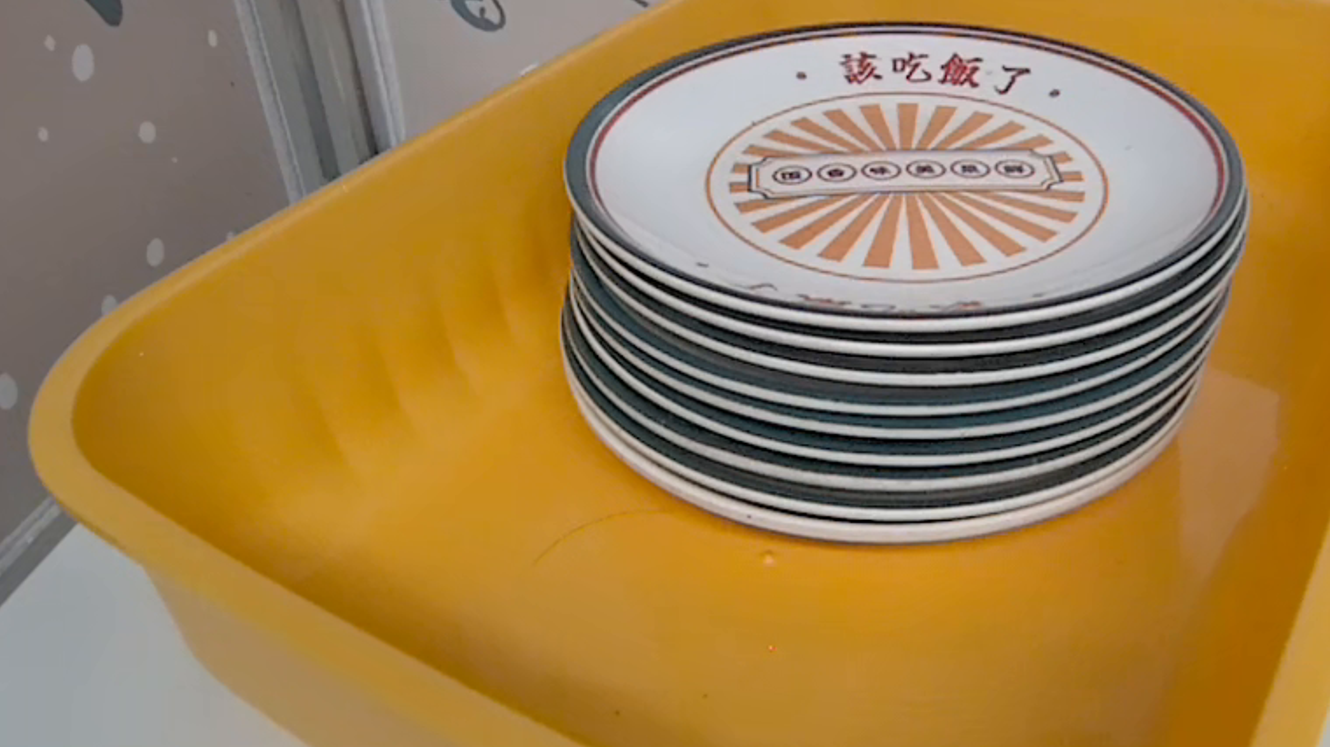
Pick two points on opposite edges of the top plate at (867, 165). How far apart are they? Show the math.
Real size ~ 17.6 cm
Edges: (567, 170), (1241, 170)
Size in pixels = 1241 - 567 = 674 px
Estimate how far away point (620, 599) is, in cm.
28.5
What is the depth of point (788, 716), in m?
0.255
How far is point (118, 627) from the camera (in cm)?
28.1
